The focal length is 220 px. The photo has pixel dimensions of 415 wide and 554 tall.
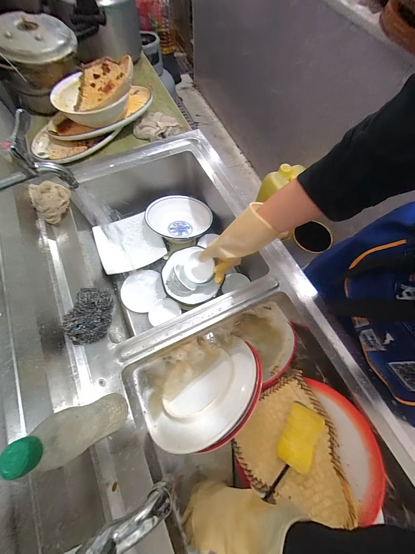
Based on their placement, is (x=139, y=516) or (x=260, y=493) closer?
(x=139, y=516)

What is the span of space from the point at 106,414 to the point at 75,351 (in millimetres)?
186

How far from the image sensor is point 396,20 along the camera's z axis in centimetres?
68.3

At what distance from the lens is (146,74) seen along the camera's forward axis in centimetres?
102.6

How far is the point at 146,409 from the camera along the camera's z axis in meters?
0.484

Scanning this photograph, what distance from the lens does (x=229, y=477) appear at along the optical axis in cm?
44.3

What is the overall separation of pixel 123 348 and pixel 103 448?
7.16 inches

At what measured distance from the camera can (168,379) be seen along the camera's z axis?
51.4cm

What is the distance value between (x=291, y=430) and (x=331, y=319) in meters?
0.248

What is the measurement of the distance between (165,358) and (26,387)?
266 millimetres

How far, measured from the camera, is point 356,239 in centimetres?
44.1

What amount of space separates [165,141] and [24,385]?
74.9 cm

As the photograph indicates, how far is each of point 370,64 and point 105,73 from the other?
1032 mm

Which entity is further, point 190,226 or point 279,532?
point 190,226

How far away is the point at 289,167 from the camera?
1.254m

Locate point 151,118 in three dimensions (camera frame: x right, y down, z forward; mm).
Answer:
(-216, -607, 825)

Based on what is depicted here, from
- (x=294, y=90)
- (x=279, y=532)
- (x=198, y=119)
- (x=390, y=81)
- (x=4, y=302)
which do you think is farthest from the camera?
(x=198, y=119)

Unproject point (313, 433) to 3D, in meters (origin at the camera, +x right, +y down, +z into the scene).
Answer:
(0.214, 0.315, 0.434)

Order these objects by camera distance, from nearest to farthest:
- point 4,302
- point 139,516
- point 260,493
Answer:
point 139,516 → point 4,302 → point 260,493

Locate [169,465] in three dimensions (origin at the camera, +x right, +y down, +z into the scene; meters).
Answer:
(-0.078, 0.391, 0.446)

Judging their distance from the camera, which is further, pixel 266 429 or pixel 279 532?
pixel 266 429

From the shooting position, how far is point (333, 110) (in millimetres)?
1078

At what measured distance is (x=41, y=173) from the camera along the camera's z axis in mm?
343
